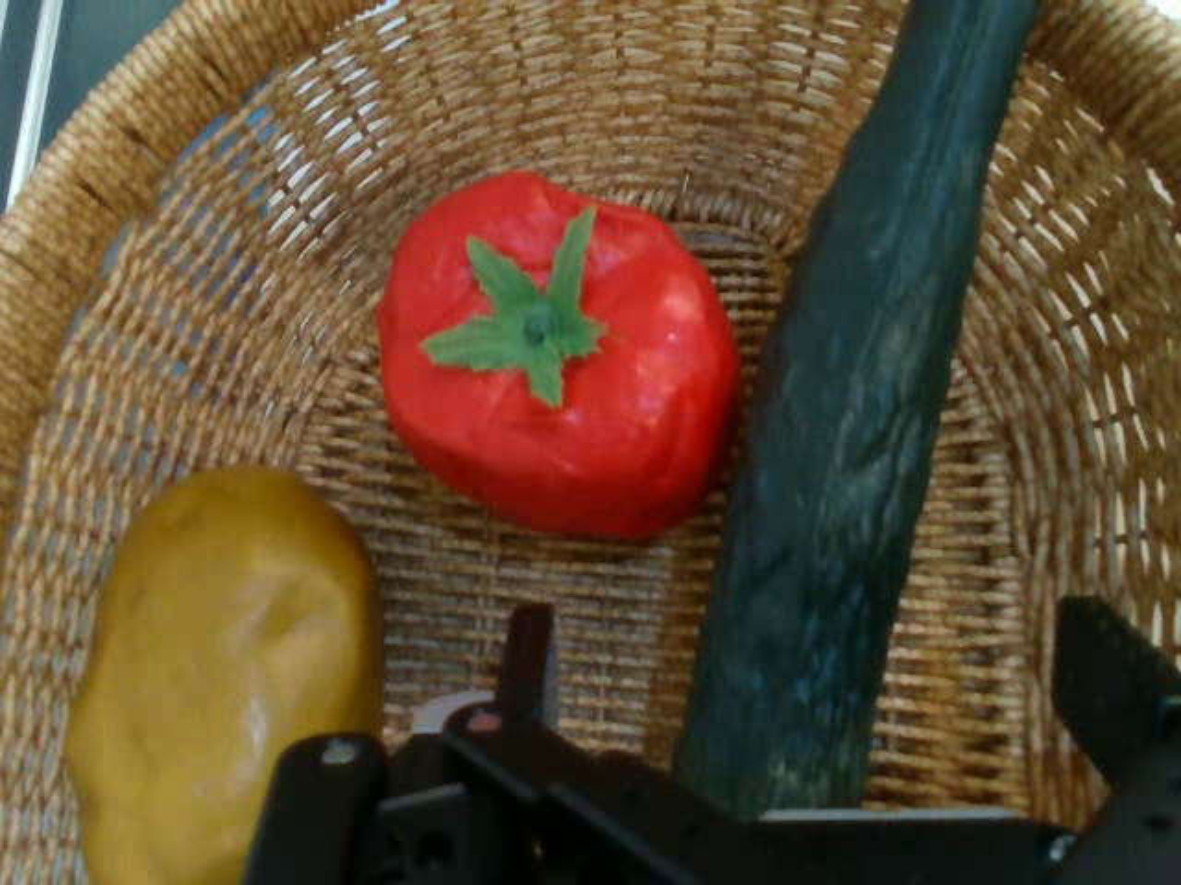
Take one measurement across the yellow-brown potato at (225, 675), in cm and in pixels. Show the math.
Physical size ≈ 5.7 cm
Endpoints: (83, 675), (382, 675)
Size in pixels = 382 − 83 = 299 px
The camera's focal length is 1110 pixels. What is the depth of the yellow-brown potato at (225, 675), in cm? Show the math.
Depth = focal length × physical size ÷ size in pixels = 1110 × 5.7 ÷ 299 = 21.2 cm
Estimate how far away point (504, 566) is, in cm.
26.7
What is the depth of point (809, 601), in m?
0.197
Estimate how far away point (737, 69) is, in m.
0.269
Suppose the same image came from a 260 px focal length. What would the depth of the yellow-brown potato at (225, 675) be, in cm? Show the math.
Depth = focal length × physical size ÷ size in pixels = 260 × 5.7 ÷ 299 = 5.0 cm
